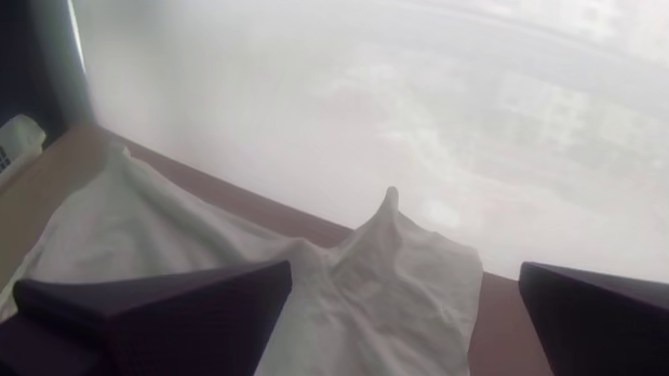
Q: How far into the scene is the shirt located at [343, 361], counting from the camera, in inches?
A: Roughly 12.1 in.
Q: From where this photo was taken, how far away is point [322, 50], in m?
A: Roughly 0.532 m.
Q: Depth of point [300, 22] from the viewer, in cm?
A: Roughly 51.9 cm.
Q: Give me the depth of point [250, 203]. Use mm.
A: Roughly 462 mm.
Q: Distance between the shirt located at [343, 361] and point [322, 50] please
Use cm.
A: Roughly 42.5 cm.
